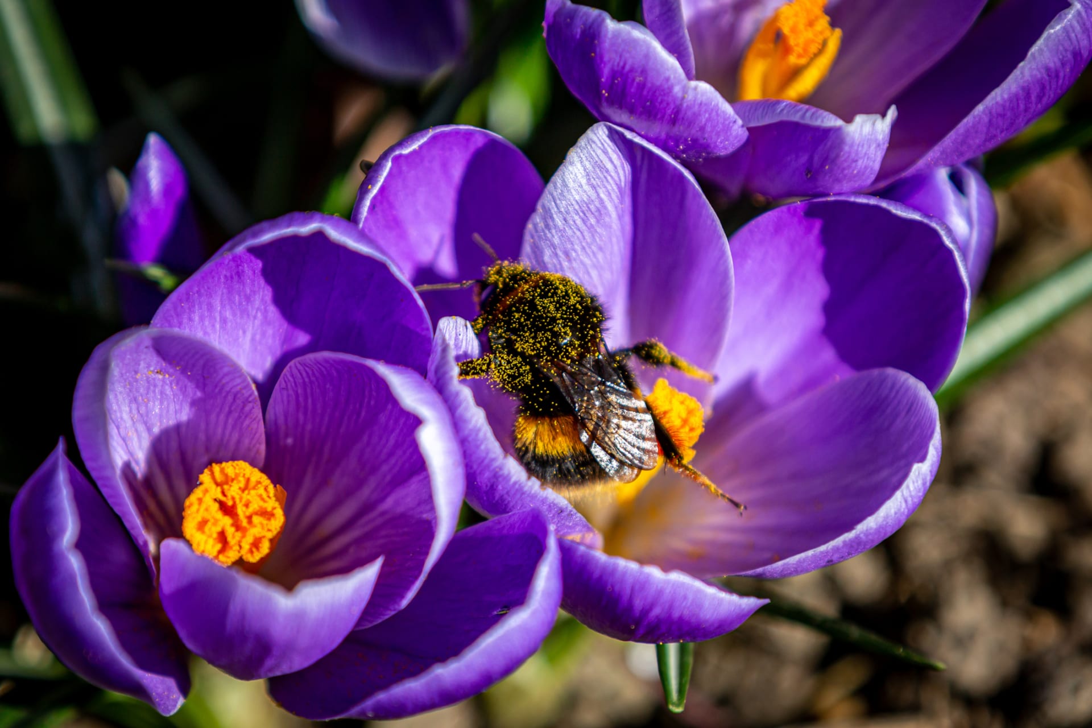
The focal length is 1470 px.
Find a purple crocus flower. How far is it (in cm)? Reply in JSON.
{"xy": [685, 289], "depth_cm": 12.8}
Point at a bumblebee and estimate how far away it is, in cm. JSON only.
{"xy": [569, 381], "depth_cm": 11.7}
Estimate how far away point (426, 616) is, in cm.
11.1
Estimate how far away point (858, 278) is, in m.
0.126
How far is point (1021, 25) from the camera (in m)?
0.130
